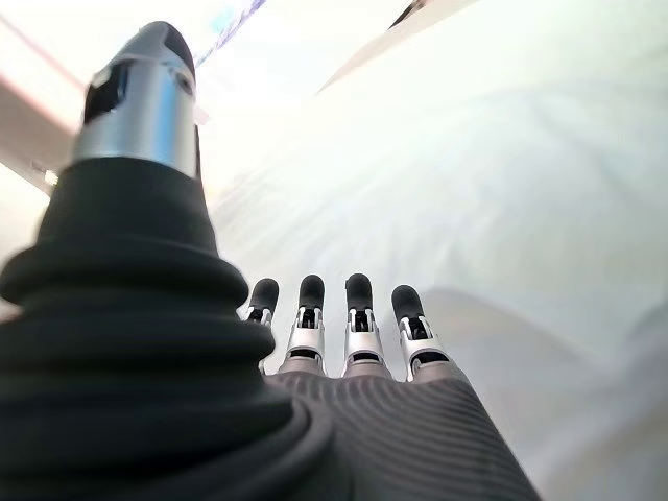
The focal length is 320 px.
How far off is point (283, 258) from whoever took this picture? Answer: Around 54.5 cm
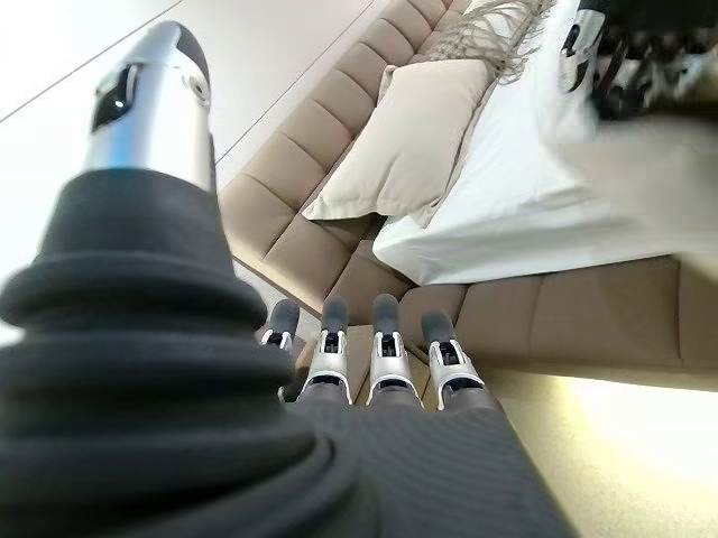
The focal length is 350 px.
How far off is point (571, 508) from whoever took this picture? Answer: Around 57.7 cm
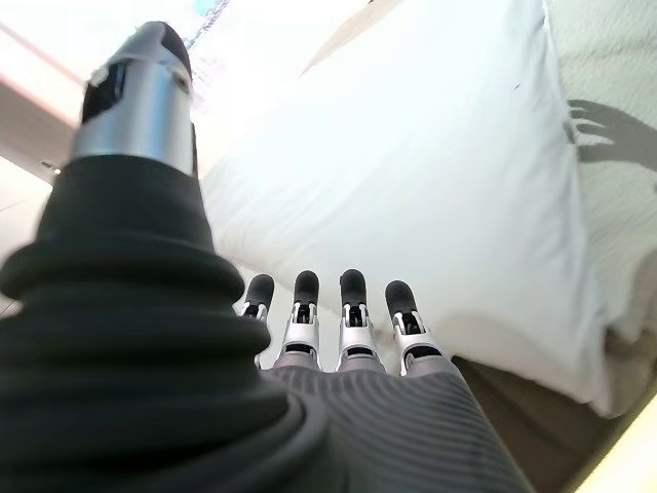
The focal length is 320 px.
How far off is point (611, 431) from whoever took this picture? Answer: Around 36.5 cm
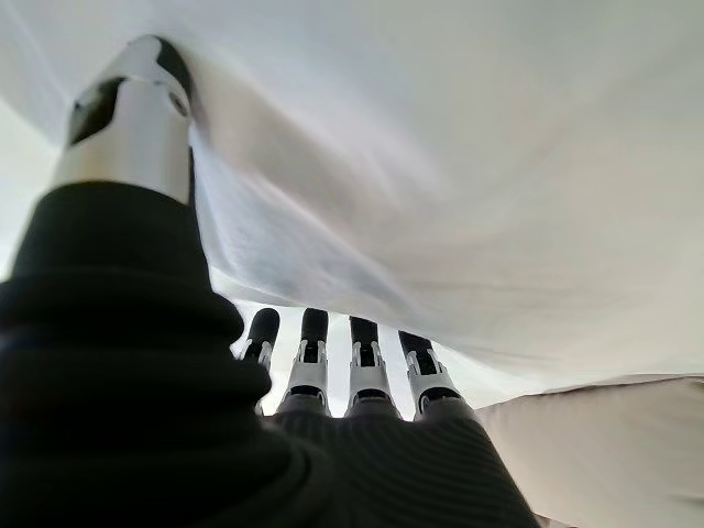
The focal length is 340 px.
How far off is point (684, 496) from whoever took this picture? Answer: Around 39.6 cm
